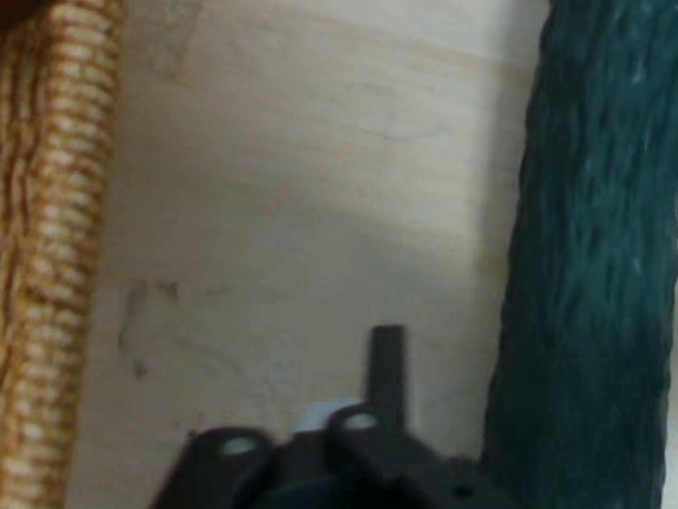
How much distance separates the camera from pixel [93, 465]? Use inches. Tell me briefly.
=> The camera sees pixel [93, 465] at a depth of 8.9 inches.
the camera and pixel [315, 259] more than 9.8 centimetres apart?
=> yes
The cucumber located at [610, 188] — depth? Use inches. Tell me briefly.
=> From the lens, the cucumber located at [610, 188] is about 8.0 inches away.
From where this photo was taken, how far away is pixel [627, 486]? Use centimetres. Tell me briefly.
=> Seen from the camera, pixel [627, 486] lies at a depth of 19.6 centimetres.
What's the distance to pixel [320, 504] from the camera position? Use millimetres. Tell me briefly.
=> Pixel [320, 504] has a depth from the camera of 136 millimetres.
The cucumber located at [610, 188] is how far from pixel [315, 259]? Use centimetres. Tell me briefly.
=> Going straight from pixel [315, 259] to the cucumber located at [610, 188] covers 6.9 centimetres.
